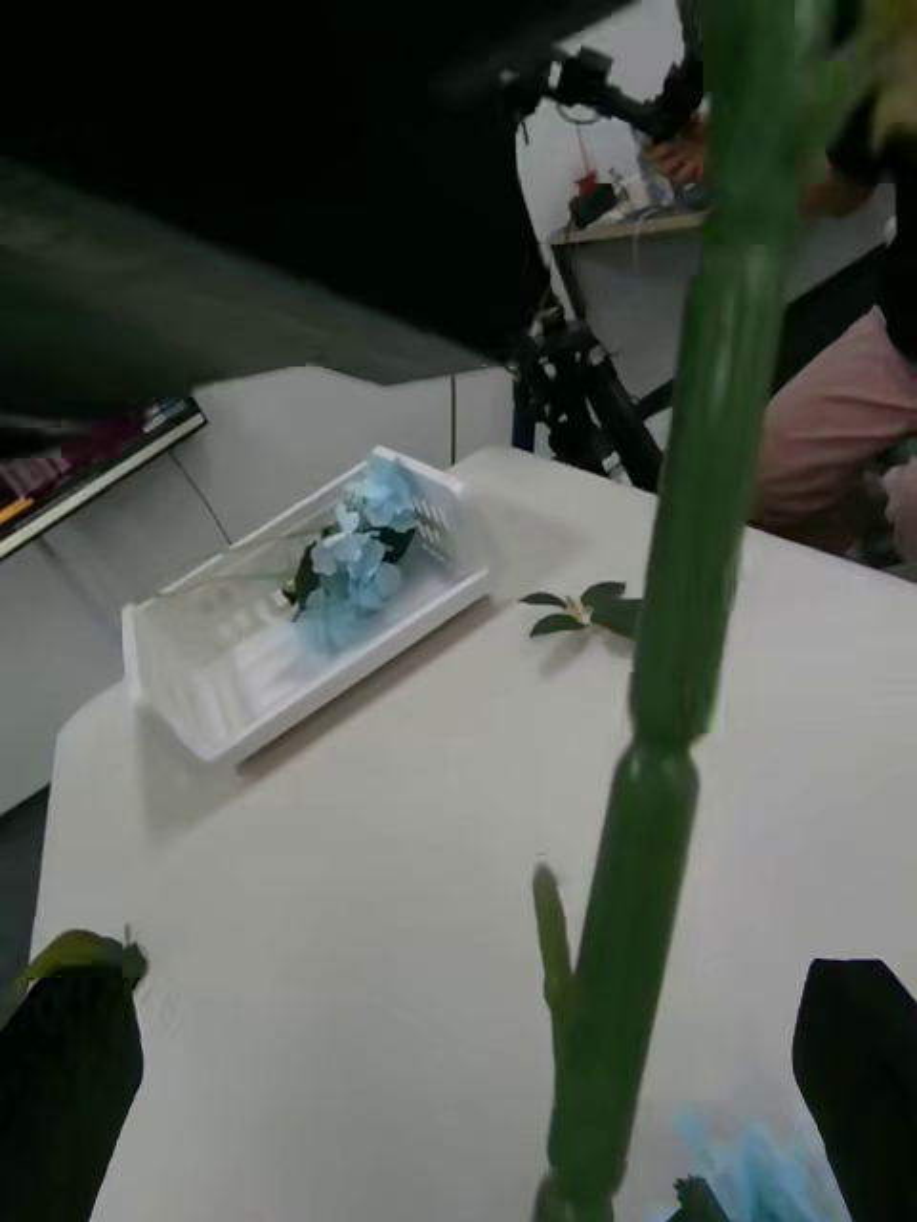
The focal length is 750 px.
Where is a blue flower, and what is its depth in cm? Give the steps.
Location: (383, 493)
Edge pixels: (361, 478), (415, 515)
Size in the image = sqrt((415 - 361)^2 + (515 - 478)^2) = 65 px
Physical size: about 7.0 cm
Depth = focal length * physical size / size in the image = 750 * 7.0 / 65 = 80.8 cm
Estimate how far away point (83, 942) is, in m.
0.568
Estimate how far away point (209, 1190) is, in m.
0.409
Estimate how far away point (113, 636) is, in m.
2.393
